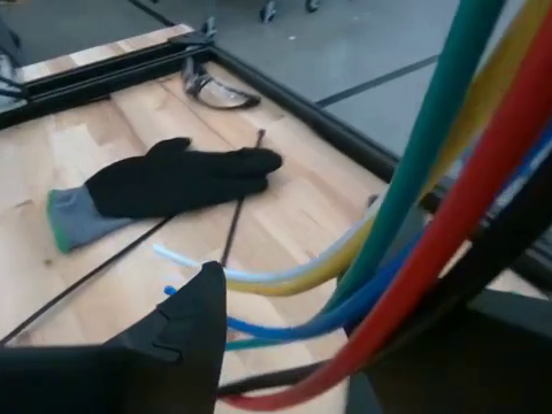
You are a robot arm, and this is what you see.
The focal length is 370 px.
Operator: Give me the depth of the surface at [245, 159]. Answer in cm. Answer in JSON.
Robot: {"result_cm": 38.2}
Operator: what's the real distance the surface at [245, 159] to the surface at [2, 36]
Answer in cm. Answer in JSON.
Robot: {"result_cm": 297.0}
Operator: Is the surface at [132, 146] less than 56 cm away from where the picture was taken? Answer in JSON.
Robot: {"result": true}
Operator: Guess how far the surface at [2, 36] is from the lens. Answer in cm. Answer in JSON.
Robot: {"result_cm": 240.4}
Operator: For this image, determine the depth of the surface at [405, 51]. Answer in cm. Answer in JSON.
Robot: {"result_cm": 259.5}
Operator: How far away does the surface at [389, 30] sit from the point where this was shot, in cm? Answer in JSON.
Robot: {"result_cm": 284.8}
